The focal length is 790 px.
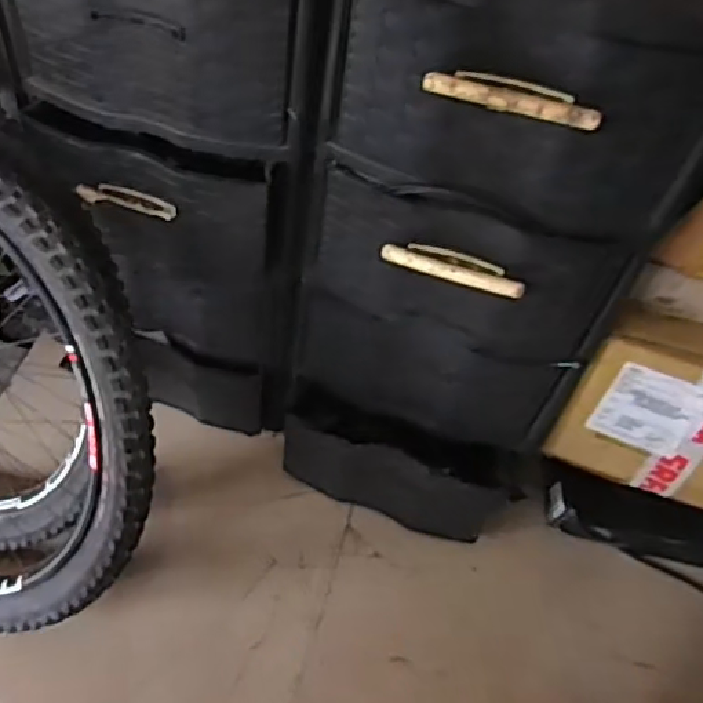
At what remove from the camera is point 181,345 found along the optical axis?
1.108m

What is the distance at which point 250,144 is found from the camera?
30.89 inches

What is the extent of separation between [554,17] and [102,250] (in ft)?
1.650

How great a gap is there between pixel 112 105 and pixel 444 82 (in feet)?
1.147

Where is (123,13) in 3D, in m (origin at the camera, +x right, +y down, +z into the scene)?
(-0.212, -0.318, 0.683)

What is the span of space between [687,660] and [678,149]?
804mm

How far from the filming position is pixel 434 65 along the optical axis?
675mm

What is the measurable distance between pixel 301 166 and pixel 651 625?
2.781 feet

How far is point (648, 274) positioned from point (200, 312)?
0.544m

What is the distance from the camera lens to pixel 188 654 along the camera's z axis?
3.555 ft

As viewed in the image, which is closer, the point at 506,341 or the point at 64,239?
the point at 64,239

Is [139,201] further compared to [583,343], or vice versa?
[583,343]

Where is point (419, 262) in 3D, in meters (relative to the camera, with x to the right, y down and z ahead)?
(0.065, -0.094, 0.816)

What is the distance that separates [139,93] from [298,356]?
0.438 metres

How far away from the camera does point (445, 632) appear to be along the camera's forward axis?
1.126 m

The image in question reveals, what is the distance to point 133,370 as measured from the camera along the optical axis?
0.786 m

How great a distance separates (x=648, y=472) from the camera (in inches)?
42.55

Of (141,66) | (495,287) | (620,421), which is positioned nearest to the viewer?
(141,66)

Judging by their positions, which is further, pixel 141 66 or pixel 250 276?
pixel 250 276

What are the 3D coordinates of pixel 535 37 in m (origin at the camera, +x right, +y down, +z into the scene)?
(0.146, -0.255, 0.640)

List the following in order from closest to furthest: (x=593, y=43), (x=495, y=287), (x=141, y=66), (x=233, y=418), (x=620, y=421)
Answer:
(x=593, y=43) < (x=141, y=66) < (x=495, y=287) < (x=620, y=421) < (x=233, y=418)

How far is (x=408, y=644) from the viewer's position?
3.675 ft

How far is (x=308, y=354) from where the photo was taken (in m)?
1.056
